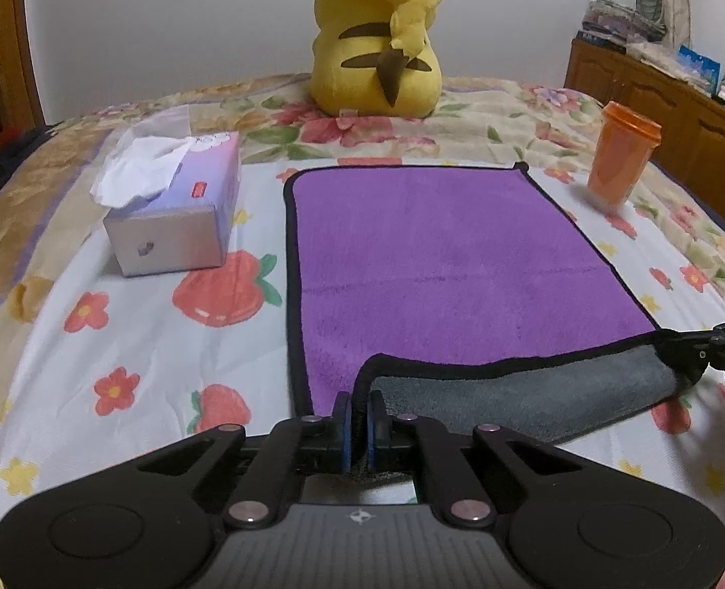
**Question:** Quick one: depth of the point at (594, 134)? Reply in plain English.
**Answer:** I'd estimate 70.9 centimetres.

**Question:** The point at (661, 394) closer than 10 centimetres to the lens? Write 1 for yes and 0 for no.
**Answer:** 0

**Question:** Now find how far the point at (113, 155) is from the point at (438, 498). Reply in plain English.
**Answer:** About 31.4 centimetres apart.

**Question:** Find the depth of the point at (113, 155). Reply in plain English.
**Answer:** Roughly 23.7 centimetres from the viewpoint.

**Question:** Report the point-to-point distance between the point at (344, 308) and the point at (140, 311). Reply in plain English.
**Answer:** About 14.3 centimetres, straight-line.

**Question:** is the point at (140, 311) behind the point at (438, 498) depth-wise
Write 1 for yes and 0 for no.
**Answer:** 1

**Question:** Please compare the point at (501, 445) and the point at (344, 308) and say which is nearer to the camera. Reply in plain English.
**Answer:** Should be the point at (501, 445).

